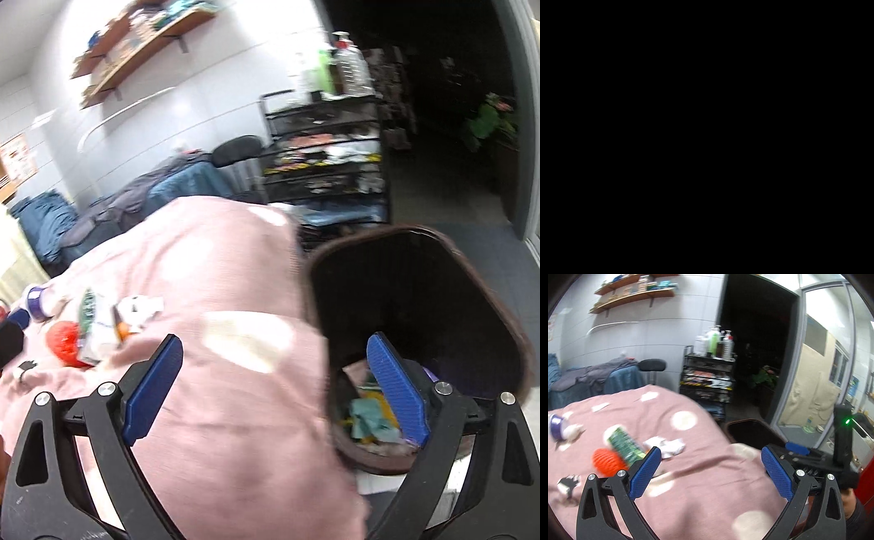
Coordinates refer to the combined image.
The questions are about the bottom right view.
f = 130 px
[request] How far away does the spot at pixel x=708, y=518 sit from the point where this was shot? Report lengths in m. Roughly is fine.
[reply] 0.12 m, roughly.
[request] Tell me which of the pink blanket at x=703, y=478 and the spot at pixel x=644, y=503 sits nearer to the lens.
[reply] The closer one is the spot at pixel x=644, y=503.
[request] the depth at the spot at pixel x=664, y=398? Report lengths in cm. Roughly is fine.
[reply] 39 cm, roughly.
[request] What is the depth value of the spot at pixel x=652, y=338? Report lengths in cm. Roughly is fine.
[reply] The depth is 107 cm.
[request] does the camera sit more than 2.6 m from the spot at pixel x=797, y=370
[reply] no
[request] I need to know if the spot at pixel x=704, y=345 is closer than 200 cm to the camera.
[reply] yes
